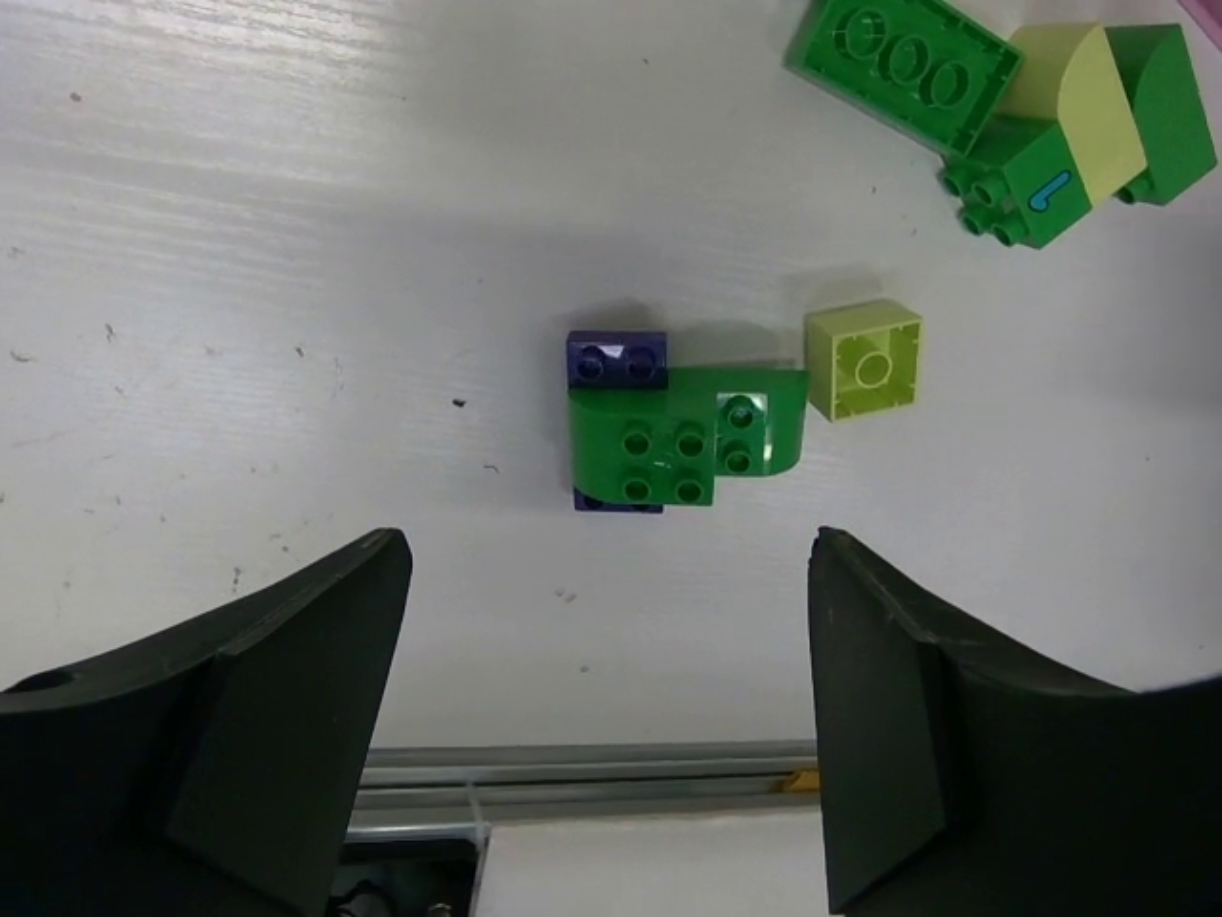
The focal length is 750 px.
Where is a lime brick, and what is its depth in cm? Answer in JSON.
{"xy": [865, 360], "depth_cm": 24.5}
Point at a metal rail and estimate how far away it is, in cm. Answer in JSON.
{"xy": [632, 774], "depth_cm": 35.3}
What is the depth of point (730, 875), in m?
0.40
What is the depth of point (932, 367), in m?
0.28
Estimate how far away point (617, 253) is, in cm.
23.3
